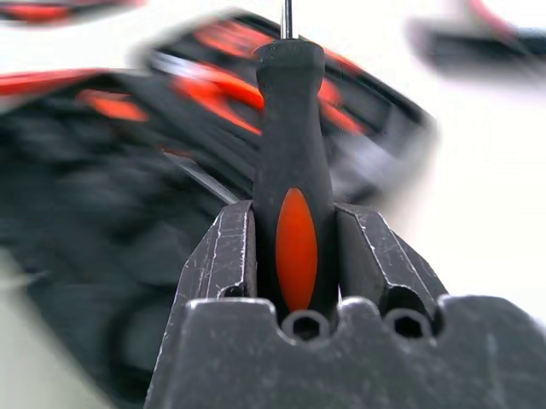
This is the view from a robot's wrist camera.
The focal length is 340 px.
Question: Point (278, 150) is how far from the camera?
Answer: 87 millimetres

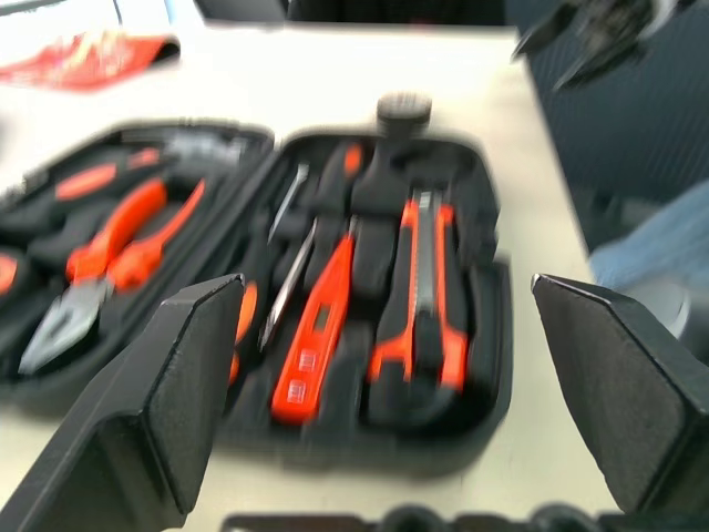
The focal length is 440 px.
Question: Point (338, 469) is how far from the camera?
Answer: 161 millimetres

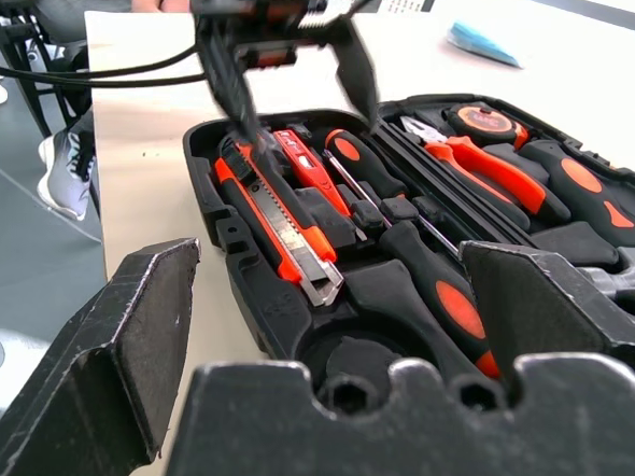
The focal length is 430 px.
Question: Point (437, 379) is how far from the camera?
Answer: 51 millimetres

